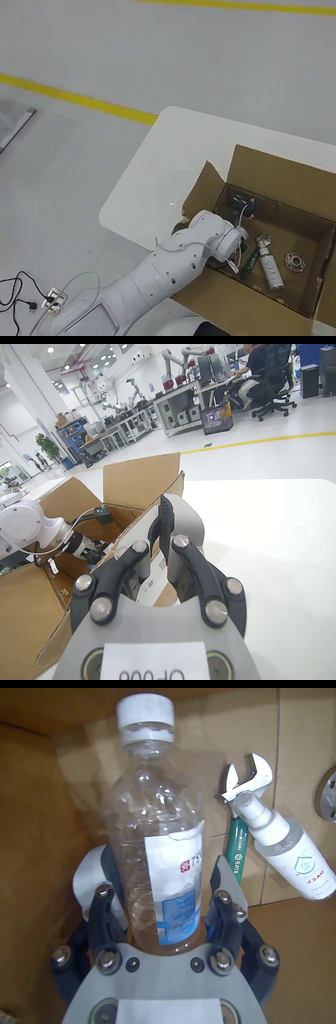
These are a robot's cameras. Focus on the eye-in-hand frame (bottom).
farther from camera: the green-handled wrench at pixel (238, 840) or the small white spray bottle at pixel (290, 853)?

green-handled wrench

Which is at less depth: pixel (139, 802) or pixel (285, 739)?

pixel (139, 802)

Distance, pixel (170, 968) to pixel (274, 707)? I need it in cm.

18.4

